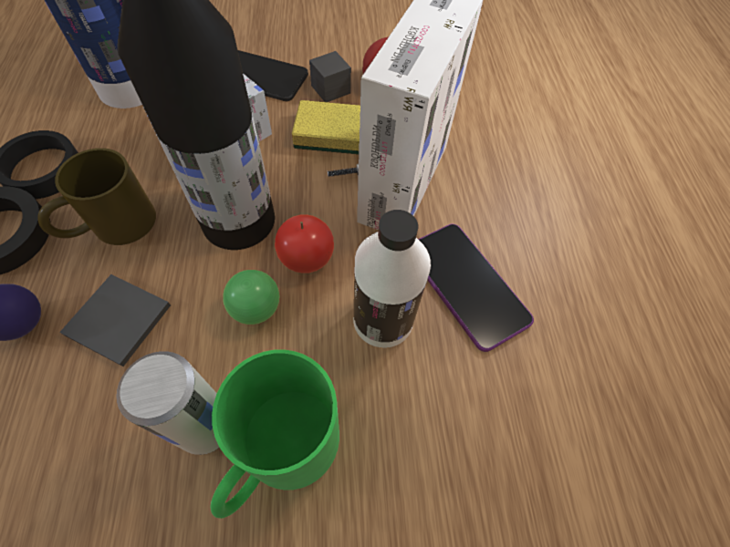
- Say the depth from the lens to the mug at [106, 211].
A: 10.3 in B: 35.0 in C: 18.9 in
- C
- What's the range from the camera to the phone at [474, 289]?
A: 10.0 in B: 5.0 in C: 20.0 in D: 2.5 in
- C
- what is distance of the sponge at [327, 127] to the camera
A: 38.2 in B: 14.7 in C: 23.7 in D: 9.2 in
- C
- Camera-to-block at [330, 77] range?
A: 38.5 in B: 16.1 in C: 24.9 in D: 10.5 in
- C
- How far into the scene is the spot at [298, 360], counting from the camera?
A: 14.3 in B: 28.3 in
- A
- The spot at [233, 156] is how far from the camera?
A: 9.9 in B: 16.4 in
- B
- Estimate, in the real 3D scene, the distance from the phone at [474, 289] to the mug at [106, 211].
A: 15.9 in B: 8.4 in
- A
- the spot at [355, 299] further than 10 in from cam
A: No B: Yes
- B
